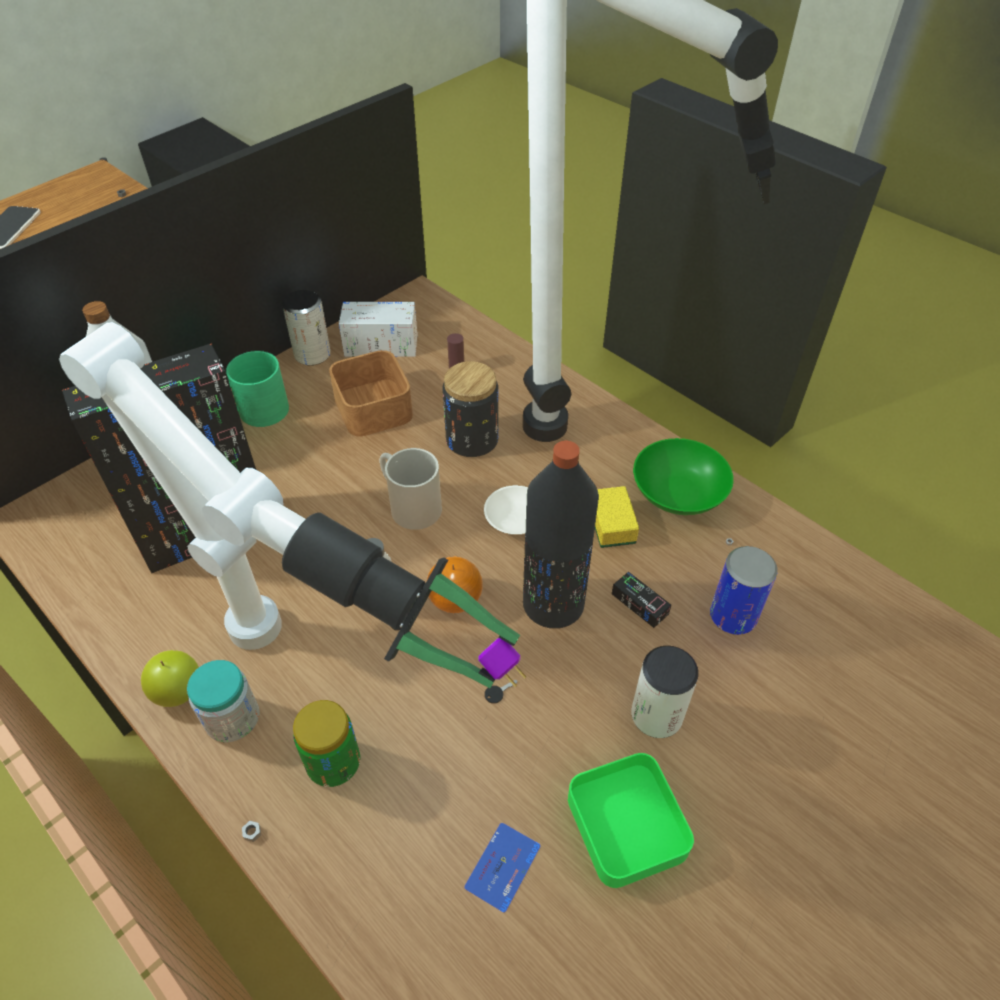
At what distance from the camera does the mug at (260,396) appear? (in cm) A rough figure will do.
141 cm or so.
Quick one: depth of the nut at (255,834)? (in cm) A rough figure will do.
Somewhere near 100 cm.
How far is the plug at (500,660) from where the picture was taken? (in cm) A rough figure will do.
The camera is 83 cm from the plug at (500,660).
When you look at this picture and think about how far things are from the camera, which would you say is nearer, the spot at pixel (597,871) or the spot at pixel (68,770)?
the spot at pixel (597,871)
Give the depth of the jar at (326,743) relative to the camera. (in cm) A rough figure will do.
Looks like 98 cm.
